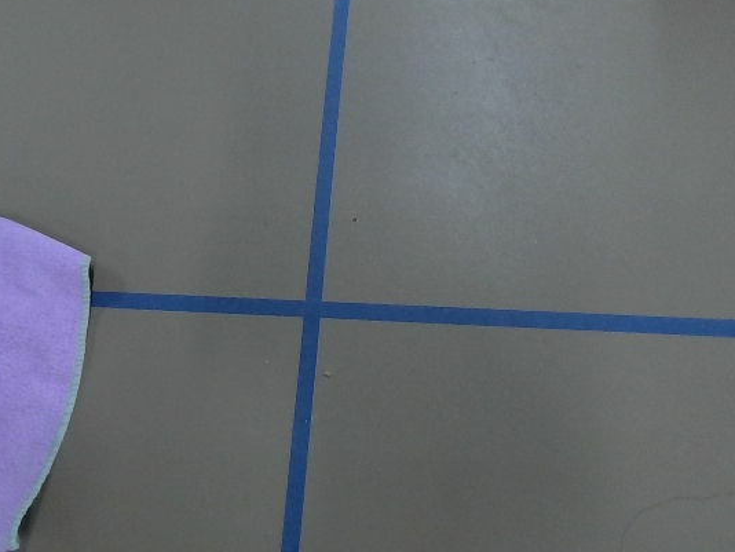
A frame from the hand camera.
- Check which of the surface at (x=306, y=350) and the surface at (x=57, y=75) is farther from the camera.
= surface at (x=57, y=75)
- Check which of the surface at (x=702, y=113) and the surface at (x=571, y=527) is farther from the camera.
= surface at (x=702, y=113)
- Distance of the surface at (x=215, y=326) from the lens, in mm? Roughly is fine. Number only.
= 374
